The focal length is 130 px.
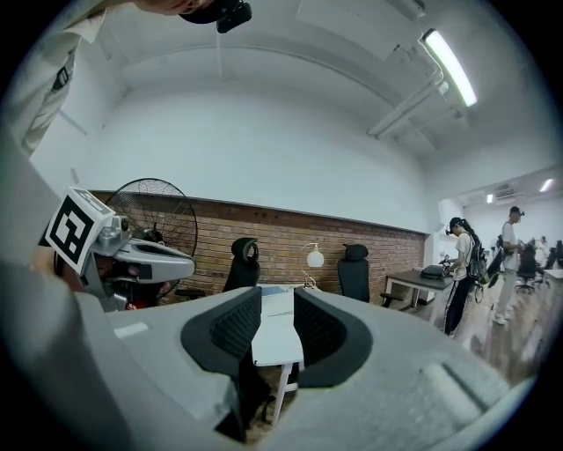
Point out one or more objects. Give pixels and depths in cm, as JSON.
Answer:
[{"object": "table", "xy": [277, 330], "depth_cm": 51.7}]

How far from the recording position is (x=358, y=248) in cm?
123.8

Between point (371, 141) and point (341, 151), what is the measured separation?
27.70 inches

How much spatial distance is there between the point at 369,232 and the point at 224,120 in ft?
6.81

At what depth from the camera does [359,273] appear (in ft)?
3.89

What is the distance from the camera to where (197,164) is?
1.02 meters

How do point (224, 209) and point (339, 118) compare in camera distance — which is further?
point (339, 118)

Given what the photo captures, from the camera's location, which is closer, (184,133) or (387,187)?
(184,133)

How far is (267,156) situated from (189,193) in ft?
2.50

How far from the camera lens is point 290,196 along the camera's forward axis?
116.0 cm

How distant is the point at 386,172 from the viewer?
1.49 meters

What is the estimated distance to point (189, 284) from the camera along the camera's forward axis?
104.5 cm

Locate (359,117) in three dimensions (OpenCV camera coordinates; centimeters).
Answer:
(121.5, -159.2, 150.4)

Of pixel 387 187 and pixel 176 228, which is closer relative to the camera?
pixel 176 228

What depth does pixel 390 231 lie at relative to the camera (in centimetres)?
156.0

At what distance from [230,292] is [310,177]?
4.207 feet

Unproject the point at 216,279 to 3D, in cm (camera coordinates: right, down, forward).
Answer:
(-55.7, 50.8, 110.1)

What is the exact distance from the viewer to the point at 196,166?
1.01 m
